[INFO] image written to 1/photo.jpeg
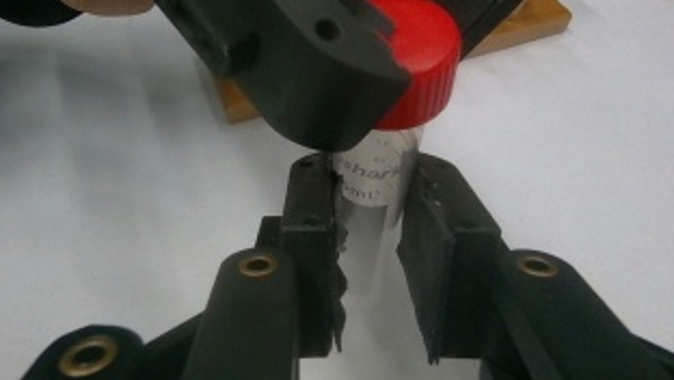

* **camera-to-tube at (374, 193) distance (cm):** 9.4
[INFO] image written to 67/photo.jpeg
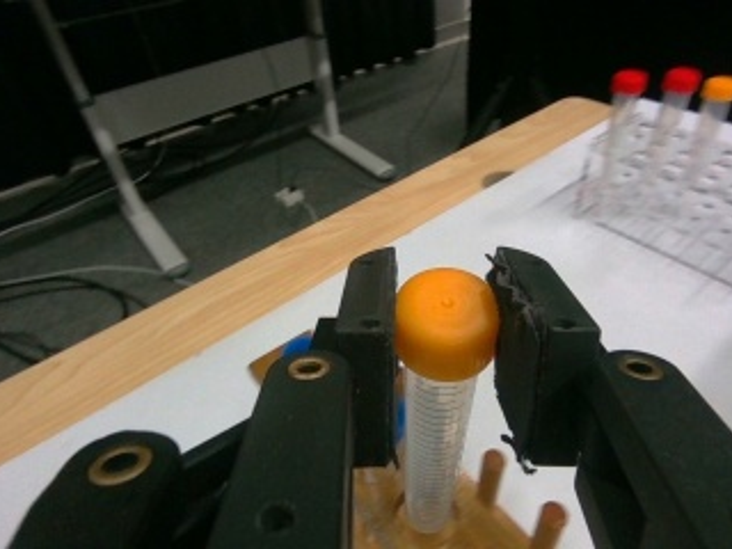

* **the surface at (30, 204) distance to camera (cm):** 176.2
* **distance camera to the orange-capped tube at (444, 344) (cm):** 8.5
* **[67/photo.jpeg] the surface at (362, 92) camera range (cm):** 230.6
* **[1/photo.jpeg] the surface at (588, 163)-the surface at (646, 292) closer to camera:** surface at (646, 292)
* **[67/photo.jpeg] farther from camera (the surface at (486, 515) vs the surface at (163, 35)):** surface at (163, 35)
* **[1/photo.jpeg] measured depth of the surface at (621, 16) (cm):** 34.0
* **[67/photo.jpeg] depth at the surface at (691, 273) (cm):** 36.9
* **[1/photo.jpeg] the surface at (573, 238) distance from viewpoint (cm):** 23.1
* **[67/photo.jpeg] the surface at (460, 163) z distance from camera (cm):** 56.4
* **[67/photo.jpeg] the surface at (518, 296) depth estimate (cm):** 8.4
